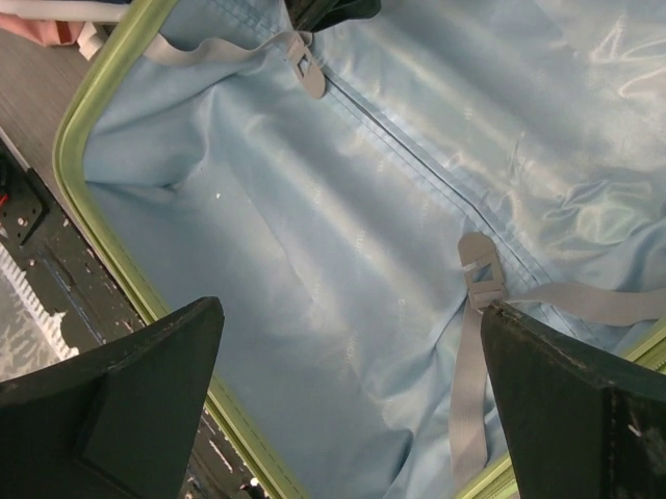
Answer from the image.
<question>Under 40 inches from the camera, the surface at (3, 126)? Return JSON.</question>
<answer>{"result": true}</answer>
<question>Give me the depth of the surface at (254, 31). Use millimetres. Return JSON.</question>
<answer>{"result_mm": 422}</answer>
